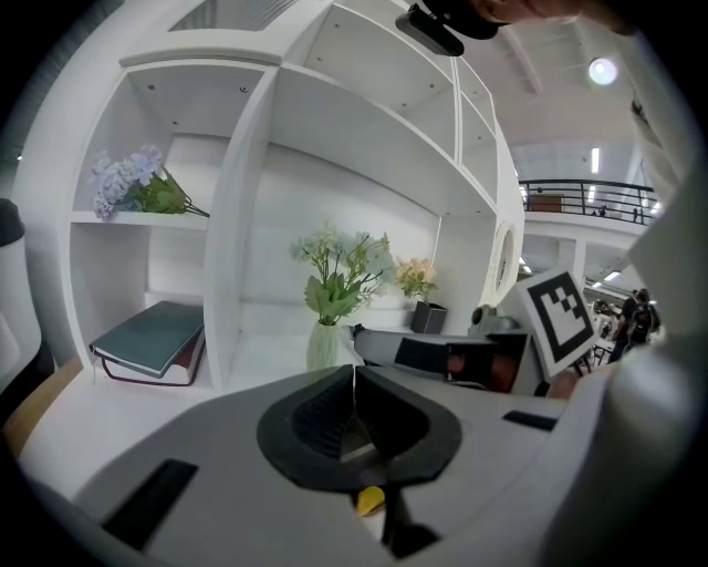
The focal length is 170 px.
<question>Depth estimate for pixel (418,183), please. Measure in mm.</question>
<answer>Around 438 millimetres.</answer>
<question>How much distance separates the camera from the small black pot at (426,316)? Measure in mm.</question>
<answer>Around 574 millimetres.</answer>
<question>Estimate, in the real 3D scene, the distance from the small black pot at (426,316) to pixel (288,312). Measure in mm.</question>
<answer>Around 467 millimetres.</answer>
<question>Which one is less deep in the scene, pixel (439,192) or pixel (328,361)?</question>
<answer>Pixel (328,361).</answer>
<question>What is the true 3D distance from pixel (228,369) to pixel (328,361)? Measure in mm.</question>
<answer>Around 183 millimetres.</answer>
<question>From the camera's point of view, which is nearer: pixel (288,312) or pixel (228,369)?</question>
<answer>Pixel (228,369).</answer>
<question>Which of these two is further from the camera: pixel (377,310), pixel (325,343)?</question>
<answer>Pixel (377,310).</answer>
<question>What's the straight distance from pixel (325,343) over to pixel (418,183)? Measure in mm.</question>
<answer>Around 496 millimetres.</answer>
